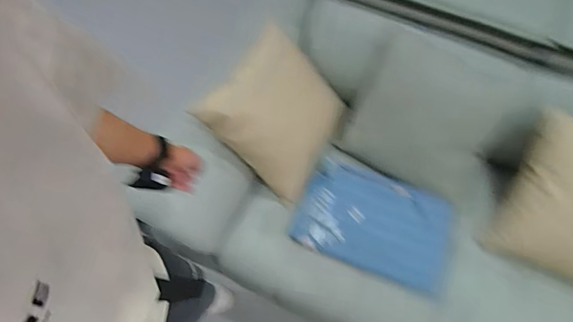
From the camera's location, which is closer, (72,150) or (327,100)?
(72,150)

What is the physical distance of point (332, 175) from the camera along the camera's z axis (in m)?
1.175

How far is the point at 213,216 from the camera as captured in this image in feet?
3.474

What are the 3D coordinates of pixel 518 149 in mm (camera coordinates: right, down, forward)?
(634, -31, 1064)

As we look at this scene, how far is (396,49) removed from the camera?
115.2 cm

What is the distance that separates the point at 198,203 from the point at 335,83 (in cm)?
56.2

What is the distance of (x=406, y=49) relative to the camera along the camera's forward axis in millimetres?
1142

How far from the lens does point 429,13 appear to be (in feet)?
3.524

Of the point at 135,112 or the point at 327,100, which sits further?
the point at 327,100

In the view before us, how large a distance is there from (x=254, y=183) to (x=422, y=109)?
0.540 m

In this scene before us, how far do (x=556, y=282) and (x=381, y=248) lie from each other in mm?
518

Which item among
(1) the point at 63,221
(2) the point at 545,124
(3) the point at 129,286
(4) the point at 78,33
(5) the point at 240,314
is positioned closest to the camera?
(1) the point at 63,221

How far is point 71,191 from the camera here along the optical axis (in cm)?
29.4

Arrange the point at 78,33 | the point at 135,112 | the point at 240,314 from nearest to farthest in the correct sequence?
the point at 78,33 → the point at 135,112 → the point at 240,314

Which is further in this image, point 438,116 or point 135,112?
point 438,116

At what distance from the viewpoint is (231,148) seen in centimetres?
106.4

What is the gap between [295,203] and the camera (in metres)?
1.126

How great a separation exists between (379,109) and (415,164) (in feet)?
0.654

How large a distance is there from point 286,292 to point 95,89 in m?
0.861

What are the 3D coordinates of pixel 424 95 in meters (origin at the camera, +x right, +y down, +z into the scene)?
(0.406, -0.191, 1.140)

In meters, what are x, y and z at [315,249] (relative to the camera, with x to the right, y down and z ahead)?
(0.079, 0.243, 1.064)

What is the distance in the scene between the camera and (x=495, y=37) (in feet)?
3.456

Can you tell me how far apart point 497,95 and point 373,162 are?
1.237 ft
